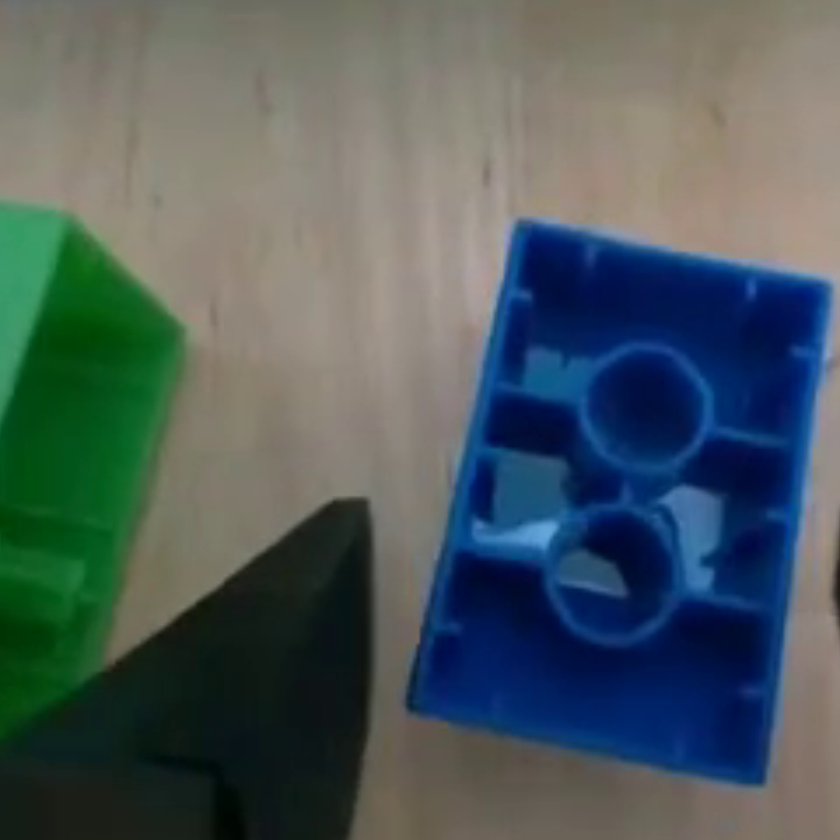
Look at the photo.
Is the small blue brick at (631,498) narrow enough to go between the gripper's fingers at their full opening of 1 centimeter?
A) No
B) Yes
A

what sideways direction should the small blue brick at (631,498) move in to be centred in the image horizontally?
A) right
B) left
B

